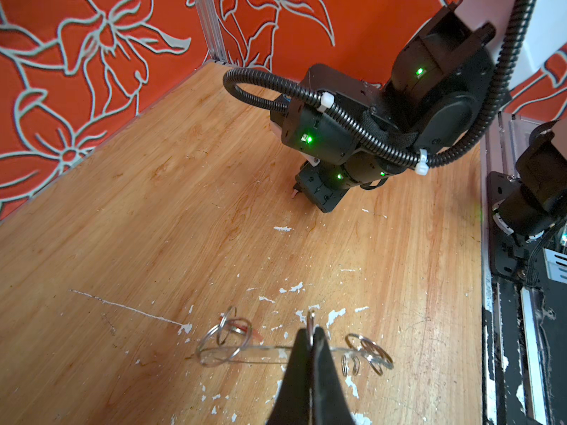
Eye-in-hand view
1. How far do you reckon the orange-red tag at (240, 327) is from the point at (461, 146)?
about 30.0 cm
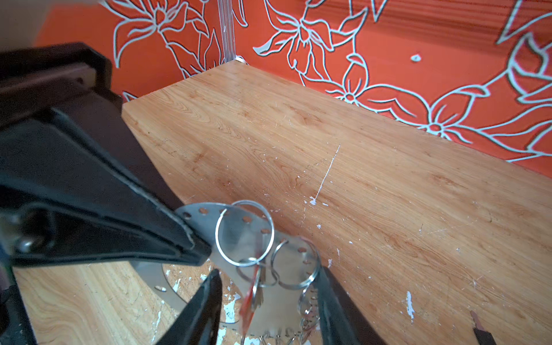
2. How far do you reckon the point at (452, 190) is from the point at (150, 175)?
about 49.7 cm
